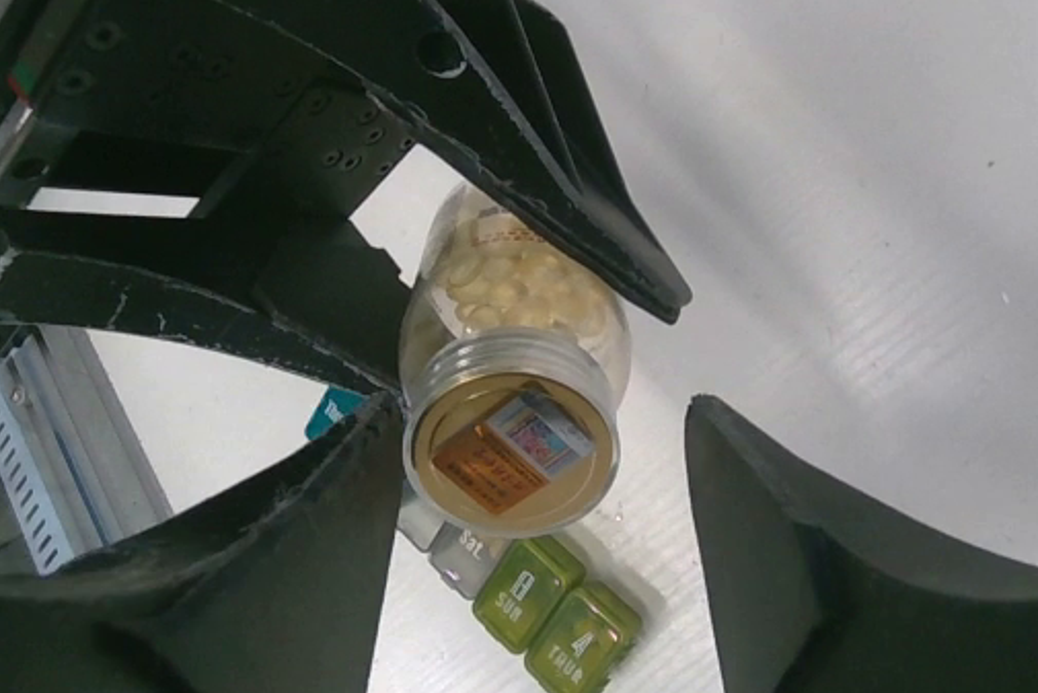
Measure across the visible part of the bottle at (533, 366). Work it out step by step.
Actual size ≈ 4.9 cm
Endpoints: (401, 351), (628, 378)
Size in the image = √((628 - 401)² + (378 - 351)²) = 229 px
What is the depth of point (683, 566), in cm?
30.8
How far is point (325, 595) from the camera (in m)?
0.095
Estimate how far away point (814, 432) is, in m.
0.290
